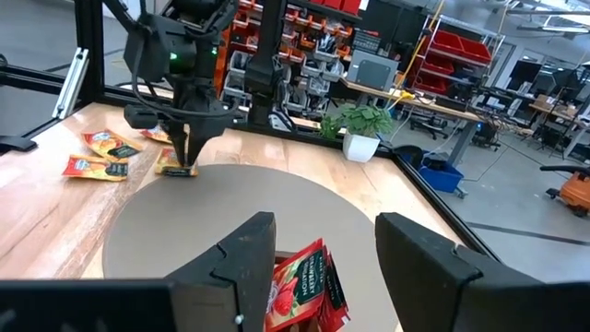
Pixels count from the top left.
[request] Along the approach vector, what's the offset from the TCP to the orange-yellow tea sachet at <90, 167>, in cm?
[reply] 30.1 cm
[request] How much do the fingers need to go left or right to get in line with the orange-yellow tea sachet at <90, 167>, in cm?
[reply] left: 30.8 cm
